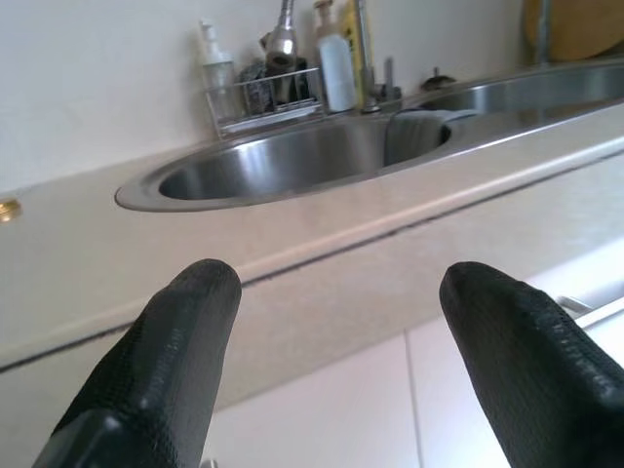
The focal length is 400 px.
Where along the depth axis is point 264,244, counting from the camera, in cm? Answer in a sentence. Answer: Point 264,244 appears at a camera distance of 22.6 cm.
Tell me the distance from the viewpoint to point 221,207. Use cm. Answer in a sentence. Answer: In this image, the depth of point 221,207 is roughly 31.5 cm.
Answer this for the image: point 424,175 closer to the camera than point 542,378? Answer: No.
